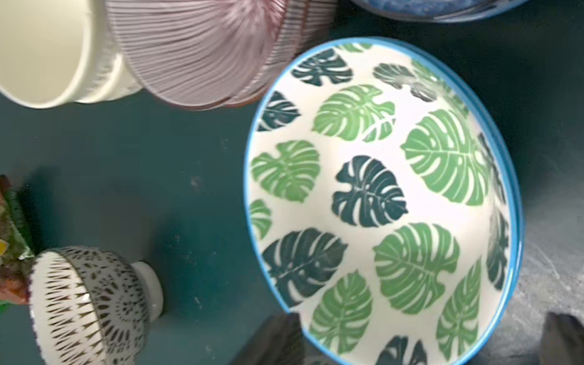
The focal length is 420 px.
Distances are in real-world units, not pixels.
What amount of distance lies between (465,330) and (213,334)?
9.79 inches

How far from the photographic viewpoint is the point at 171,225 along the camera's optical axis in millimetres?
374

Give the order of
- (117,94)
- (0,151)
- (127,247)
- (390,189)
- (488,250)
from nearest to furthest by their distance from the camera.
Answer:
1. (488,250)
2. (390,189)
3. (117,94)
4. (127,247)
5. (0,151)

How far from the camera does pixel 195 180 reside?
0.341 meters

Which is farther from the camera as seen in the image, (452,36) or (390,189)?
(390,189)

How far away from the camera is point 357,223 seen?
21.5cm

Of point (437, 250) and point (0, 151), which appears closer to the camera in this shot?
point (437, 250)

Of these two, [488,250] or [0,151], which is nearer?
[488,250]

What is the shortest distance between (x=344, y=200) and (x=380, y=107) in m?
0.050

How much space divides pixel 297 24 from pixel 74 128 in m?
0.334

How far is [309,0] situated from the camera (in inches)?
6.56

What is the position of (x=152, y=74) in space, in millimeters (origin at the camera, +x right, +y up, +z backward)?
(-65, 50, -222)

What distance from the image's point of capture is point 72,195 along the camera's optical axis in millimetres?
471

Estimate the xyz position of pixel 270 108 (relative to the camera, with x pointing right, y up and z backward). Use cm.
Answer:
(-0.8, 3.0, -18.7)

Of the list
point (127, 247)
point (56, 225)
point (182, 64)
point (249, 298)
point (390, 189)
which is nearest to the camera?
point (390, 189)

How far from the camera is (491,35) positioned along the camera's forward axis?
0.171m

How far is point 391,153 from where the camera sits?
0.653 ft

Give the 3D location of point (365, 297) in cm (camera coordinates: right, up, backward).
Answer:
(3.5, -4.9, -20.1)

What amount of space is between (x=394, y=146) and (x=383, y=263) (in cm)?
5.3

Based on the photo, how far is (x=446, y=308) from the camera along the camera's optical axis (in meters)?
0.171

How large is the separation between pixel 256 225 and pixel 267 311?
12.8cm

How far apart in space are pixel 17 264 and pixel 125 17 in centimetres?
39.6

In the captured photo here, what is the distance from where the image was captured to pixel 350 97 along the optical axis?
0.621 ft
